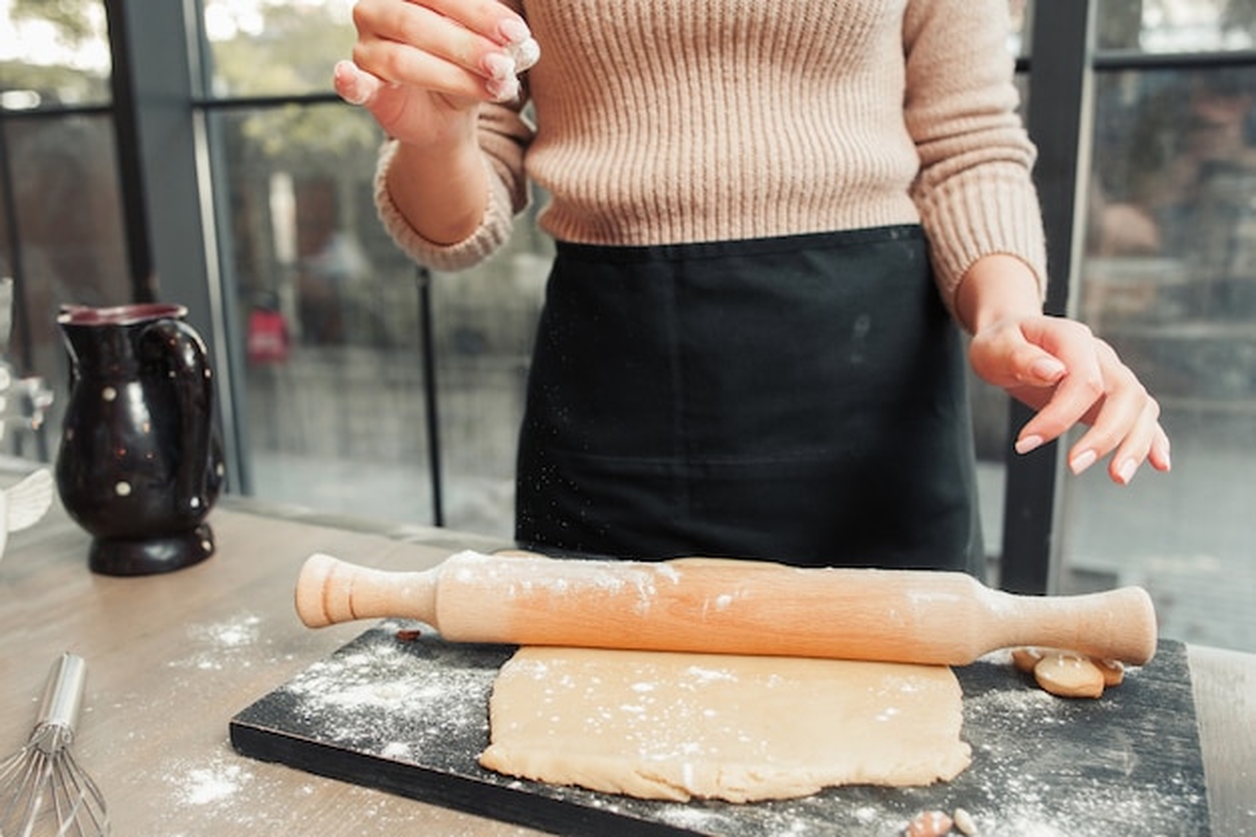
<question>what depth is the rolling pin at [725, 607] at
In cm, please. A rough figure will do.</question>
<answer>87 cm</answer>
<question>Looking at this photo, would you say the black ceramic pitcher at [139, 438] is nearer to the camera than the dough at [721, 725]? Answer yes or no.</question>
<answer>no</answer>
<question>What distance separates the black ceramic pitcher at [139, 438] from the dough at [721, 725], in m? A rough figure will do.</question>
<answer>0.47 m</answer>
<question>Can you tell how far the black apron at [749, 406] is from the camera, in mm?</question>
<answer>1087 mm</answer>
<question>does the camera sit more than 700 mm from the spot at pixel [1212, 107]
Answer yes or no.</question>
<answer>yes</answer>
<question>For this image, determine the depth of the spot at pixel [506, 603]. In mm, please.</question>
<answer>880 mm</answer>
